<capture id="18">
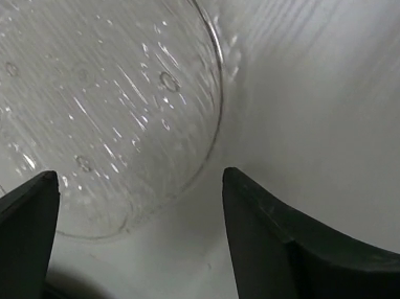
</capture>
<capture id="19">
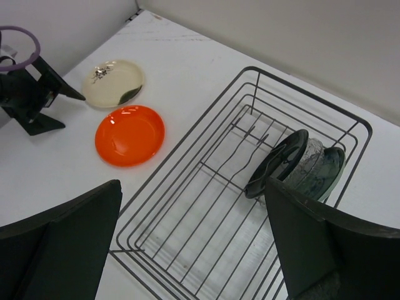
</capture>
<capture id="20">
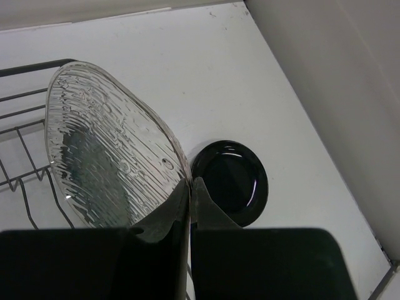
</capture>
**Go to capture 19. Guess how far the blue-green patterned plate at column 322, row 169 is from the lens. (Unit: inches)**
15 inches.

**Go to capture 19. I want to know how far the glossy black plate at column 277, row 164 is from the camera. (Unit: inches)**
15 inches.

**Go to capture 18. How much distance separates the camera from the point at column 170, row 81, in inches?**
7 inches.

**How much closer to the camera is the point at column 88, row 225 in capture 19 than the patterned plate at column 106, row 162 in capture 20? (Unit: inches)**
3 inches.

